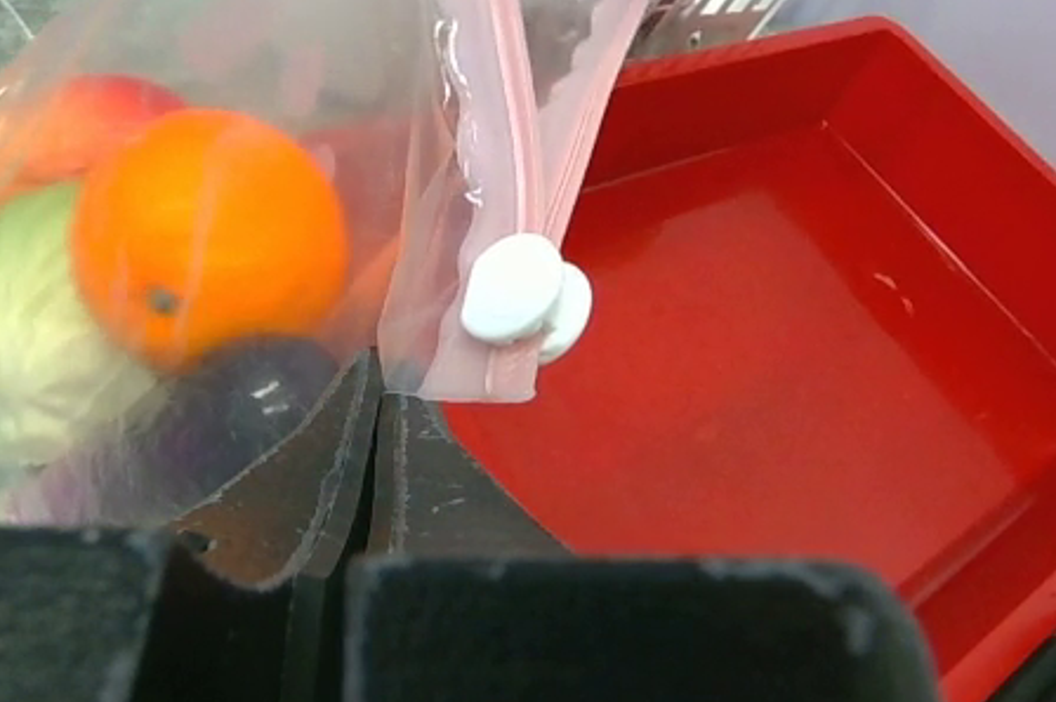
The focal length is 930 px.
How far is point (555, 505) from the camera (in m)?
0.383
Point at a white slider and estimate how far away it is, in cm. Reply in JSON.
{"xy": [524, 293], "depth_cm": 11.6}
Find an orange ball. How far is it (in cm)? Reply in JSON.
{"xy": [206, 234], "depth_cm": 23.8}
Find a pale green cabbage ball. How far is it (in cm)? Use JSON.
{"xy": [17, 321], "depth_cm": 26.4}
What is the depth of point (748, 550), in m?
0.399
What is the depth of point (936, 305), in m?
0.537
